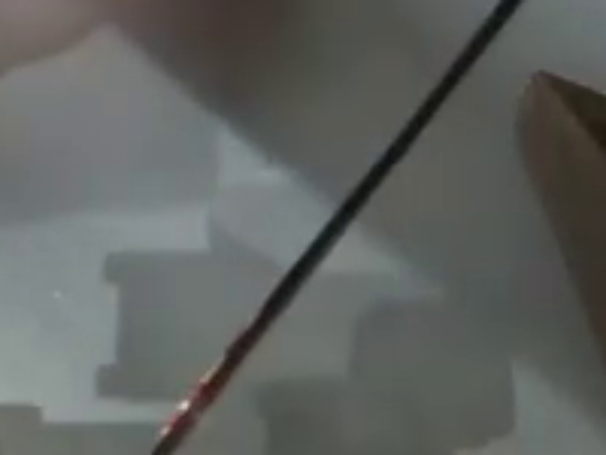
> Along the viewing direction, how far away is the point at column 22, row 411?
approx. 165 mm
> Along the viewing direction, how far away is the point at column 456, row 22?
approx. 217 mm
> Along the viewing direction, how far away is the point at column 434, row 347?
approx. 196 mm
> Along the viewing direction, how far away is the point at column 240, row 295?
approx. 185 mm
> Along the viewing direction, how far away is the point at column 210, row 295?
approx. 183 mm
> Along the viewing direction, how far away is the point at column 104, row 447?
approx. 169 mm
